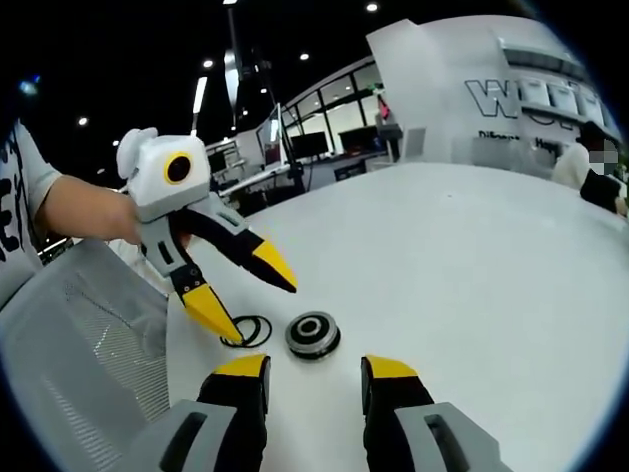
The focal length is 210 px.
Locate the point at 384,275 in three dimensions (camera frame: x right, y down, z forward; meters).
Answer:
(0.078, 0.043, 0.224)

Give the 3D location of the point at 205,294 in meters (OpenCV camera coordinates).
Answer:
(-0.075, 0.039, 0.128)

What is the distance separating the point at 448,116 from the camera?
5.536ft

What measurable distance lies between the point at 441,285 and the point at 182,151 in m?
0.27

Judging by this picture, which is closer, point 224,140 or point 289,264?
point 289,264

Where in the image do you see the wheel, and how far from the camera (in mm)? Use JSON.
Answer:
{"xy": [313, 334], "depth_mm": 145}

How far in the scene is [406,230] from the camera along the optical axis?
0.31 m

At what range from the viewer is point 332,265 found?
0.27m

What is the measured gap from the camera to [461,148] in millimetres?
1751

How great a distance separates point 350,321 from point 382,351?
45 millimetres

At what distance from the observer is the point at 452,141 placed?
70.52 inches

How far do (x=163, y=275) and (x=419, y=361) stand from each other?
0.20 metres

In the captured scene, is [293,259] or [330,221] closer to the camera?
[293,259]

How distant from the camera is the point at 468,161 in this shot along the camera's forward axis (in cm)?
175.6

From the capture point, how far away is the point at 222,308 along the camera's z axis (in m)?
0.13

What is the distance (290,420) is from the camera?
9.9cm

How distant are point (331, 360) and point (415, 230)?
24.6 centimetres

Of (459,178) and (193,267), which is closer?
(193,267)
